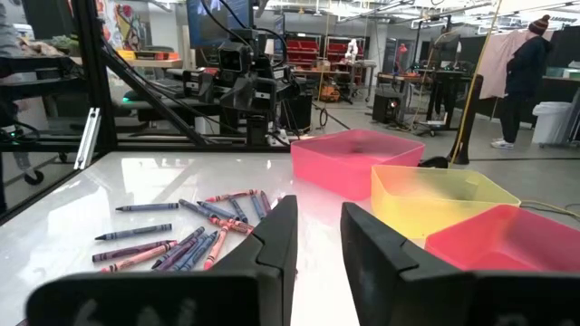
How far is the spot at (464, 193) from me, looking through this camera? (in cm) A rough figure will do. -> About 51 centimeters
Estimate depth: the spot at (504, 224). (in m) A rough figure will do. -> About 0.40 meters
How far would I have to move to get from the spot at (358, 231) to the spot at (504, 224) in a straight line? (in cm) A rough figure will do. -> About 42 centimeters
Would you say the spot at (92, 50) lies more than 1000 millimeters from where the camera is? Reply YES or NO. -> NO
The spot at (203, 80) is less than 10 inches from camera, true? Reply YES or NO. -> NO
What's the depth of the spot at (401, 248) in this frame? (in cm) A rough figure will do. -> About 7 centimeters
